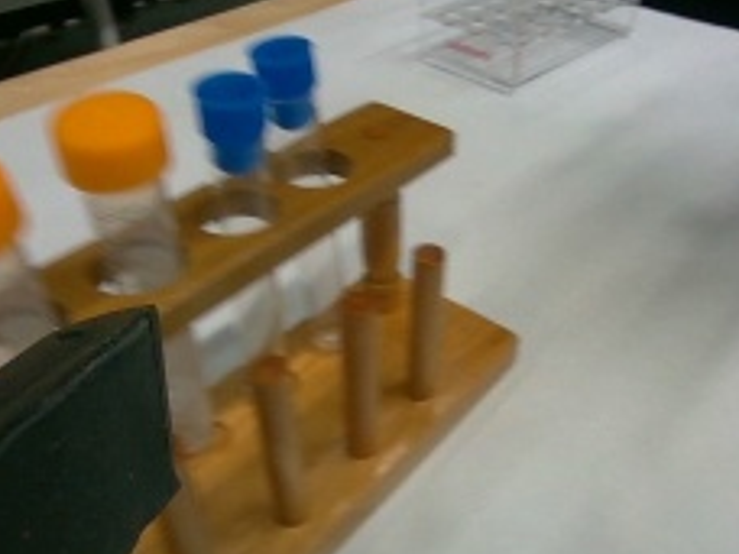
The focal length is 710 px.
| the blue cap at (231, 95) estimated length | 2.2 cm |
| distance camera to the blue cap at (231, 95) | 15.5 cm |
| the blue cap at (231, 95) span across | 1.3 cm |
